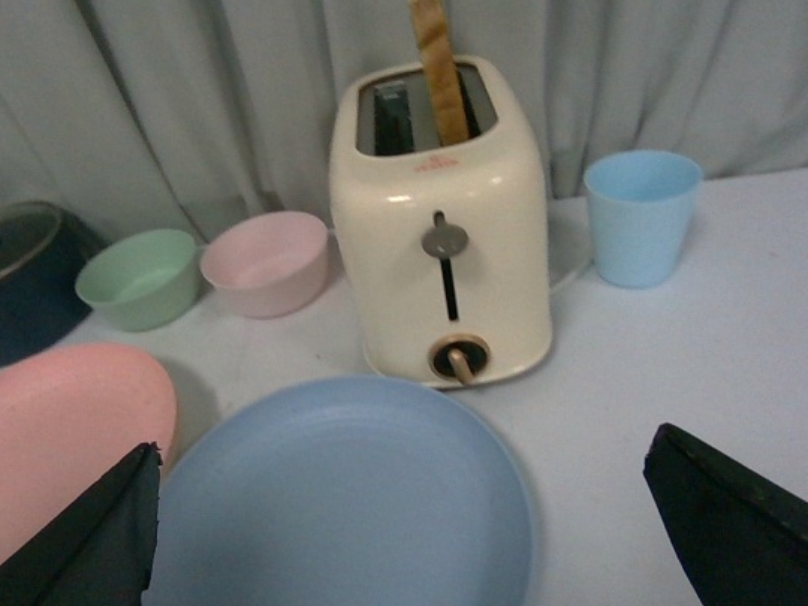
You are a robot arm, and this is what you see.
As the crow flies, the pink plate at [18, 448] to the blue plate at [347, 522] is 27.9 cm.
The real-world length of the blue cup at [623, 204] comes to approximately 10.2 cm.
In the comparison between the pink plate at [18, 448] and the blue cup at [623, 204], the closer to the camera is the blue cup.
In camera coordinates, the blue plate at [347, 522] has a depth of 35.1 cm.
